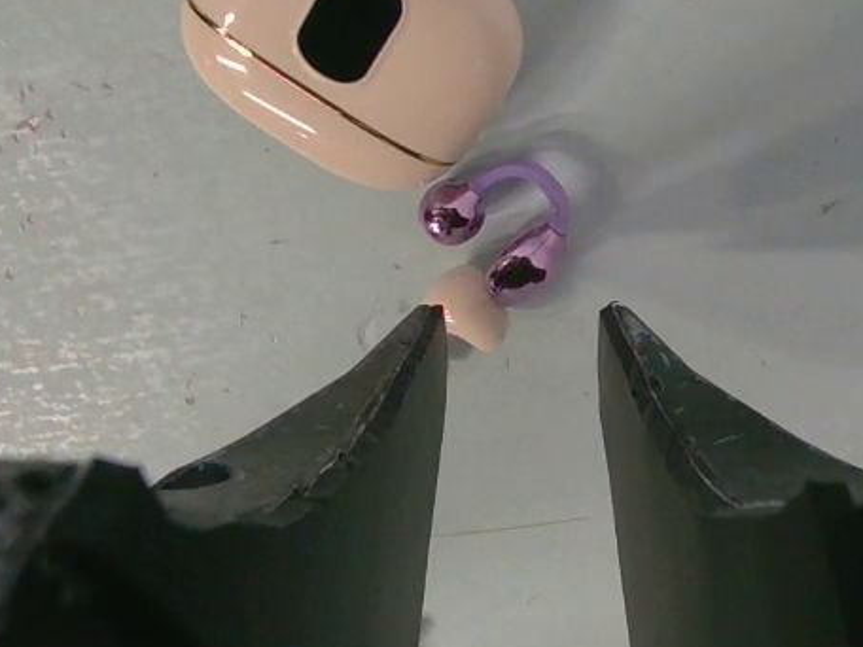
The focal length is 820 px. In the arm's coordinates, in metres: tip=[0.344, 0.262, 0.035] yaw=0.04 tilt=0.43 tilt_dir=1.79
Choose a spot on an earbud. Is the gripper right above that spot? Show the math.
Earbud: pixel (474, 296)
Where the gripper would land: (525, 286)
Offset right in the image ~ -0.011 m
Offset up in the image ~ -0.004 m
Image right, in the arm's axes = (cos(yaw), sin(yaw)) = (cos(0.04), sin(0.04)) = (0.999, 0.040)
Image up, in the arm's axes = (-sin(yaw), cos(yaw)) = (-0.040, 0.999)
Move = offset right * image right + offset up * image up = -0.011 * (0.999, 0.040) + (-0.004) * (-0.040, 0.999) = (-0.011, -0.004) m
New position = tip + move = (0.344, 0.262) + (-0.011, -0.004) = (0.333, 0.258) m
Distance to move = sqrt((-0.011)**2 + (-0.004)**2) = 0.012 m
Lined up (within 0.02 m)? 0.012 < 0.02, so yes
